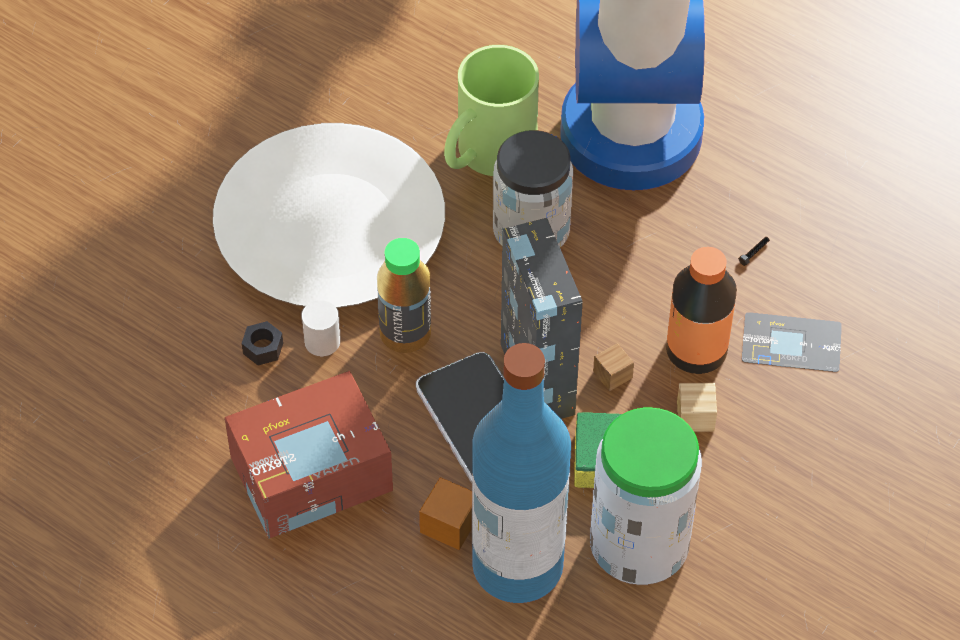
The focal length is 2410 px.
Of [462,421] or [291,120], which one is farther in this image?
[291,120]

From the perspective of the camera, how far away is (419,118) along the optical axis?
2282 millimetres

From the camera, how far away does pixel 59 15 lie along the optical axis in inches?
92.76

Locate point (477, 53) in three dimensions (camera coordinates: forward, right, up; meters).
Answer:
(2.198, -0.002, 0.243)

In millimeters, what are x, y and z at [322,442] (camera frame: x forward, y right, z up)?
(1998, -131, -102)

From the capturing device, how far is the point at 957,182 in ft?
7.35

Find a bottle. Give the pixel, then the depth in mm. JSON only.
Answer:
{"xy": [701, 313], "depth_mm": 2042}

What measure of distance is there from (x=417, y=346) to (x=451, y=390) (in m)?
0.06

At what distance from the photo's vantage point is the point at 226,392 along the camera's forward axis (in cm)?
210.3

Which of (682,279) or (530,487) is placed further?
(682,279)

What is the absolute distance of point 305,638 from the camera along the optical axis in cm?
196.5

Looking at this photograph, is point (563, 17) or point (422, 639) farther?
point (563, 17)

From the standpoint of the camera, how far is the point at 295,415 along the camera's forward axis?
201.3cm

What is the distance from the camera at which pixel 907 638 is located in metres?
1.97

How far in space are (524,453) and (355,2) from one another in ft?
2.31

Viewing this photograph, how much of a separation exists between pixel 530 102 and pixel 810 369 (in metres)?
0.35

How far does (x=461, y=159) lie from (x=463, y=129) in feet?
0.09

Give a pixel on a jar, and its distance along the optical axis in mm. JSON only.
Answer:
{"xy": [533, 183], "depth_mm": 2102}

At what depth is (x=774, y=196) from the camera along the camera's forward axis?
7.315 feet
